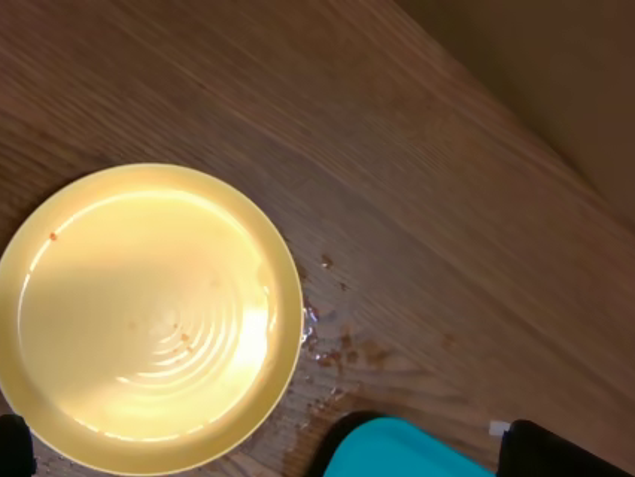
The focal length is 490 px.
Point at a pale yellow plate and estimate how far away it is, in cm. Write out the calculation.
Pixel: (145, 312)
Endpoints: (144, 164), (144, 476)
Apparent span = 476 - 164 = 312 px
True span ~ 18.9 cm
Distance from the camera = focal length * true span / apparent span = 490 * 18.9 / 312 = 29.7 cm
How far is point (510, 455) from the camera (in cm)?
9.2
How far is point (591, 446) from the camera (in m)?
0.461
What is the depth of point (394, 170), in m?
0.397
